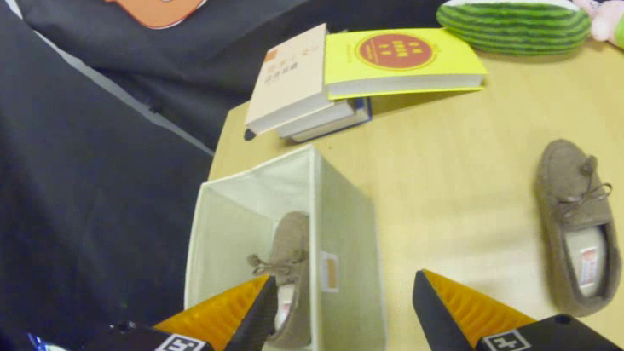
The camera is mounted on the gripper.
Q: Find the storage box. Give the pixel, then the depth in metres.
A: column 346, row 257, 0.251m
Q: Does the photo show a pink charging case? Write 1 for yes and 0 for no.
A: 0
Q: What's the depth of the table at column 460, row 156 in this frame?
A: about 0.347m
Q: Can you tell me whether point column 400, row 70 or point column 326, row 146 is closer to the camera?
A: point column 400, row 70
